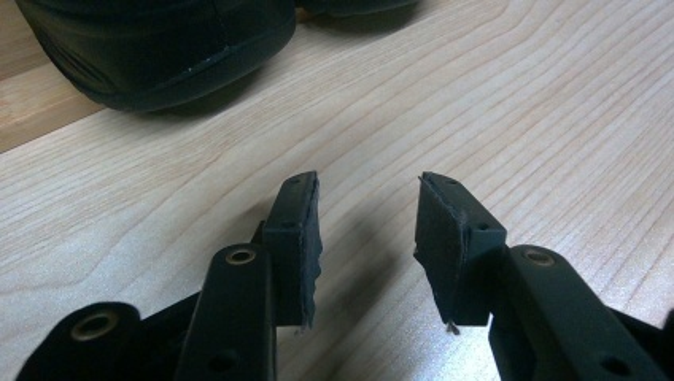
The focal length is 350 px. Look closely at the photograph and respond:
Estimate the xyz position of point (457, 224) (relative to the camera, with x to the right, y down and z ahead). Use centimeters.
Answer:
(2.5, 0.7, 7.3)

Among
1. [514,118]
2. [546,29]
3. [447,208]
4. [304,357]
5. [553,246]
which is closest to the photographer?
[447,208]

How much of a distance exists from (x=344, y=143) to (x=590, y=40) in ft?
0.46

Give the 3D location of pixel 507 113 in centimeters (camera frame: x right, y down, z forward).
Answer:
(7.4, -3.4, 14.9)

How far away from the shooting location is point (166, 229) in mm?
117

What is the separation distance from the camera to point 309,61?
0.498 feet

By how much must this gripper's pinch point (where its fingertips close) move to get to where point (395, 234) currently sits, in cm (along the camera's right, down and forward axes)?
(1.1, 0.8, 0.9)

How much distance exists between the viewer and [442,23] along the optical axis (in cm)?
16.8

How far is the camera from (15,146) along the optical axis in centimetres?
12.4

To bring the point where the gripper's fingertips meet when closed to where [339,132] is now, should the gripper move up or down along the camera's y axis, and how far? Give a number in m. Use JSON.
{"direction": "up", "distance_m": 0.031}

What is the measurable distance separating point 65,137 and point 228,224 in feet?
0.23

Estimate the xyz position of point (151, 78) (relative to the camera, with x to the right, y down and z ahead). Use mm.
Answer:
(-55, -33, 102)

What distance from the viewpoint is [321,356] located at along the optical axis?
0.343 feet

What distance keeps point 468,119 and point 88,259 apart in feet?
0.49

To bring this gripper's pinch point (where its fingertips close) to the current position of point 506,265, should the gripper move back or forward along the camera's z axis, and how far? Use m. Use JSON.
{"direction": "back", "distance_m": 0.044}

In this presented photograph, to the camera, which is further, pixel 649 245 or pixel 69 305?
pixel 649 245

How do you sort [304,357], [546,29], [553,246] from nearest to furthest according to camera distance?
[304,357] → [553,246] → [546,29]

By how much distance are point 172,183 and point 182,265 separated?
0.101ft

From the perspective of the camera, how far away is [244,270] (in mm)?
66

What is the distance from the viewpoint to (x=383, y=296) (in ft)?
0.37

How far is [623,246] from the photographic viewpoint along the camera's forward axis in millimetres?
127

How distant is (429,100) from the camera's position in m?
0.15

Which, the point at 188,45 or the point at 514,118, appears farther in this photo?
the point at 514,118

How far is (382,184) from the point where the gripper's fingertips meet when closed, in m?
0.02

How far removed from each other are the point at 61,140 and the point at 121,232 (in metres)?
0.05

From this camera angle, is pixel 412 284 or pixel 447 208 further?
pixel 412 284
